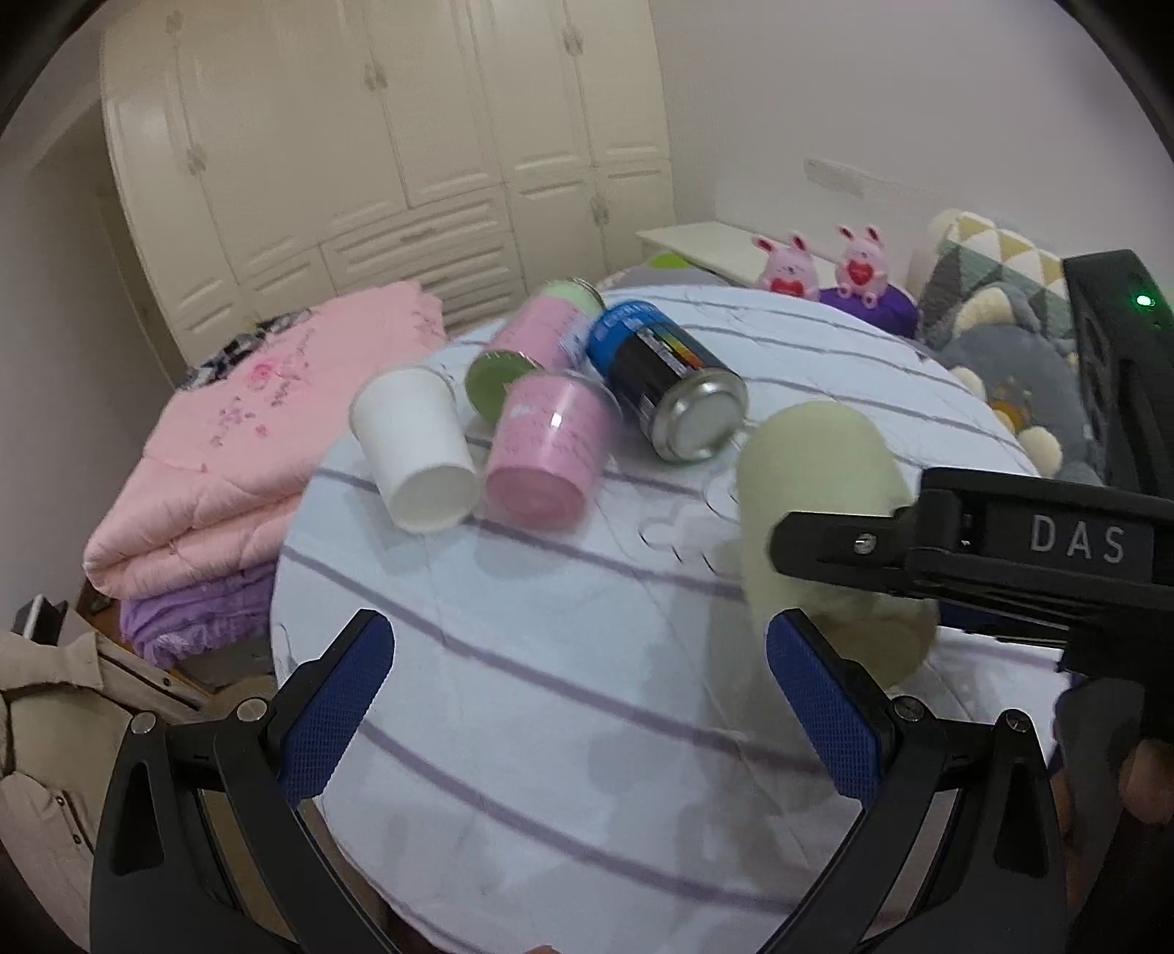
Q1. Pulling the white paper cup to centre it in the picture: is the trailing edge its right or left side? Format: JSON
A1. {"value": "left"}

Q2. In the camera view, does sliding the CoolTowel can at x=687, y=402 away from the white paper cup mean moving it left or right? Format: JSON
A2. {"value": "right"}

